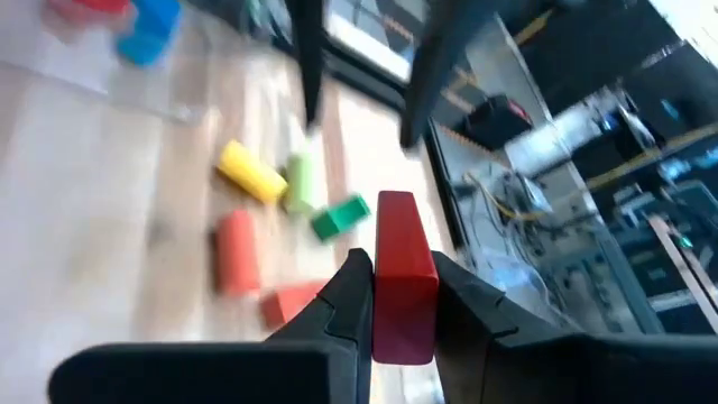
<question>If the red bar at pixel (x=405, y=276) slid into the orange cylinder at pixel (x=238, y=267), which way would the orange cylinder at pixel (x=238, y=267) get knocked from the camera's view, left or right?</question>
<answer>Left.</answer>
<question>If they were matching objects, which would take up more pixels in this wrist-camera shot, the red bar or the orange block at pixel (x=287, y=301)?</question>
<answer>The red bar.</answer>
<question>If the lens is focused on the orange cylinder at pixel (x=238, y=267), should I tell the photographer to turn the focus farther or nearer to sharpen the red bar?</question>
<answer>Nearer.</answer>
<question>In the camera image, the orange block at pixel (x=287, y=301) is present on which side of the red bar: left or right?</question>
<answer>Left.</answer>
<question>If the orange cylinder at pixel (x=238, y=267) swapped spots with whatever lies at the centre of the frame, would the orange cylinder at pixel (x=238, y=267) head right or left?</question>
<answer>Right.</answer>
